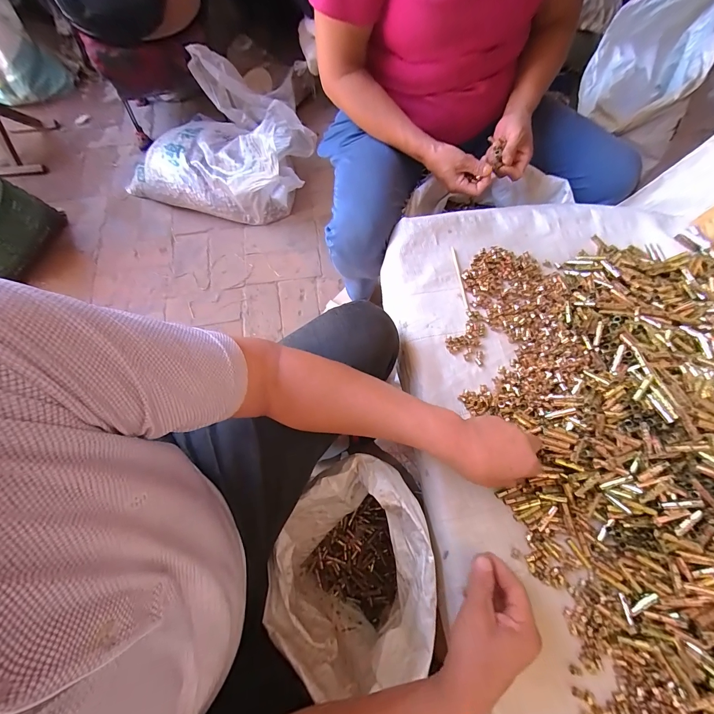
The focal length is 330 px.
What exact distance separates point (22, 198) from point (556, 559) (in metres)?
1.50

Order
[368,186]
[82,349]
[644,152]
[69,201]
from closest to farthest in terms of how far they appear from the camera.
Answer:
[82,349] → [368,186] → [644,152] → [69,201]

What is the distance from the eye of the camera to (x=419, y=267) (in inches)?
22.72

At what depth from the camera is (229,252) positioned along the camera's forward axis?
104.6cm

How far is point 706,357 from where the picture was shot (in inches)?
18.58

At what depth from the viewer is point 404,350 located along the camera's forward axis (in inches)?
20.89

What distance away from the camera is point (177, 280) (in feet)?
3.34

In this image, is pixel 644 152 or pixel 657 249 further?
pixel 644 152

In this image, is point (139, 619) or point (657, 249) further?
point (657, 249)

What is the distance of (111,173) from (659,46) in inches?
67.61

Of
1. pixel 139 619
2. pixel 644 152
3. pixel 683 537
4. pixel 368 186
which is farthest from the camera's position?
pixel 644 152

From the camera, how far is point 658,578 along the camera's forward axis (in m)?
0.41

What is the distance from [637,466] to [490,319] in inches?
10.88

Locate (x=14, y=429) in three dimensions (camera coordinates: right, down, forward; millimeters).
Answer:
(-180, 38, 175)

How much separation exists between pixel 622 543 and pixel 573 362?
0.799ft

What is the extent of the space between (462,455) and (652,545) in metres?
0.29

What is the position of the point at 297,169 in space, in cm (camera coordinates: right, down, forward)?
(-19.8, -62.6, 111.5)

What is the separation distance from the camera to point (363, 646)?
598 millimetres

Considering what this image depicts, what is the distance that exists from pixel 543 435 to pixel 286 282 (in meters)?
0.81

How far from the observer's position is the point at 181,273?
1018 mm

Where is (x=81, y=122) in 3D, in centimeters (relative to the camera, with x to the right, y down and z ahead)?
(-94.5, -80.6, 114.9)

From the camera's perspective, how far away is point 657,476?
1.390 ft

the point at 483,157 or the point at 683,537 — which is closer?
the point at 683,537
